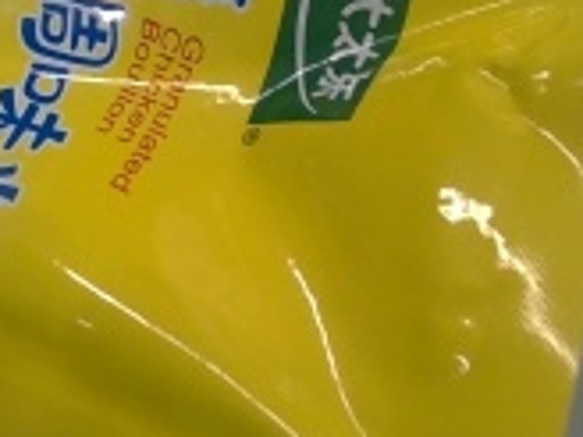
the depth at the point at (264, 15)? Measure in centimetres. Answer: Roughly 13.1 cm.
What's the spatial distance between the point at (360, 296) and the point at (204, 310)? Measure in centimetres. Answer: Roughly 2.3 cm.
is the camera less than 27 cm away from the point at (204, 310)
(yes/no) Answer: Yes.
